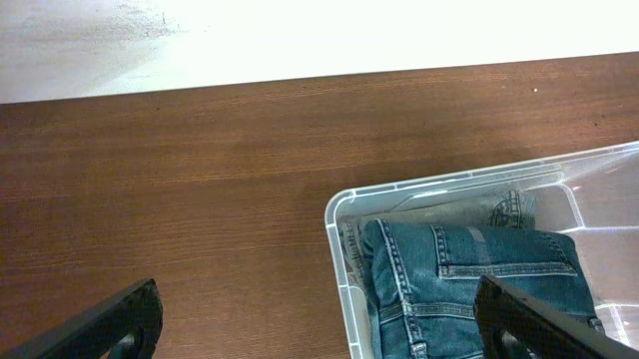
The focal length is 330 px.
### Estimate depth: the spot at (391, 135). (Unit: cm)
48.4 cm

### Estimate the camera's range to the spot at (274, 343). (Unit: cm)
40.7 cm

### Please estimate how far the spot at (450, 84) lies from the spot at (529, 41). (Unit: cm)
12.2 cm

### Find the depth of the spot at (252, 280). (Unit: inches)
16.7 in

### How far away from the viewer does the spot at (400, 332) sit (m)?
0.310 m

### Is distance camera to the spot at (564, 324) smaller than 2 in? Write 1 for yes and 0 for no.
0

